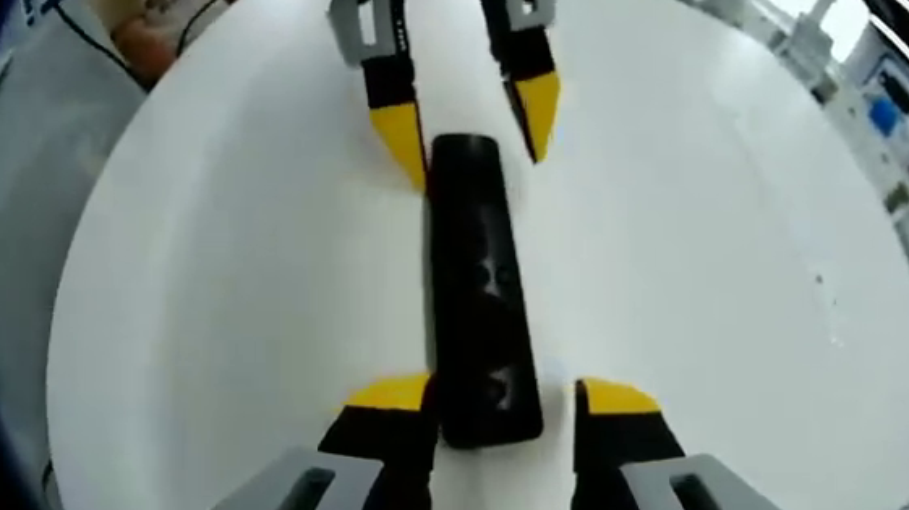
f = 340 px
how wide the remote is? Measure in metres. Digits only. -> 0.037
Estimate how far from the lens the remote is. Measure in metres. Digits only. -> 0.136
